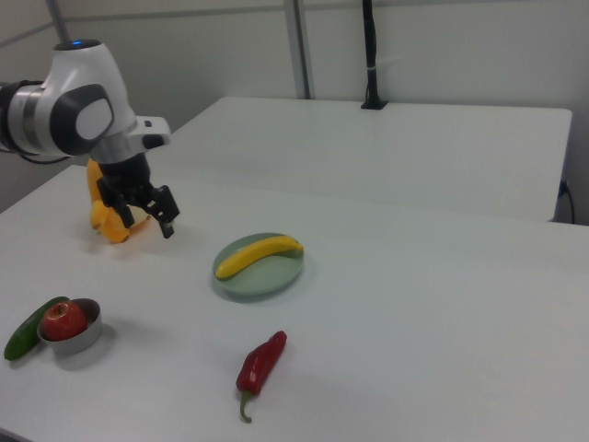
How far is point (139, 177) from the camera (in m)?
0.91
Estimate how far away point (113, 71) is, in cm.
81.5
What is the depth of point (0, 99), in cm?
76.1
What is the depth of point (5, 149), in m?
0.79
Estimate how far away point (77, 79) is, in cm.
76.4
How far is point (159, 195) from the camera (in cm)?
91.3
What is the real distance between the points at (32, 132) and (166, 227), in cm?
28.7
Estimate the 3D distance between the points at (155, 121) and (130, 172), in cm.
9.3
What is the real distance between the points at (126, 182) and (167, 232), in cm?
11.9
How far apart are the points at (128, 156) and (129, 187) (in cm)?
5.9
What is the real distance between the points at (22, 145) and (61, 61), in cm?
12.8
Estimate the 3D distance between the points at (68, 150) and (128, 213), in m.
0.27
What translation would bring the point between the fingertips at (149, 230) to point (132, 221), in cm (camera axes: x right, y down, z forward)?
-3.6, -1.7, 2.1
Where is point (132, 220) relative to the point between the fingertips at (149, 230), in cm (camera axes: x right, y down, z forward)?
-3.6, -1.8, 2.0
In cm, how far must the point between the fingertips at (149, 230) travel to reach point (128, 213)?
5.1
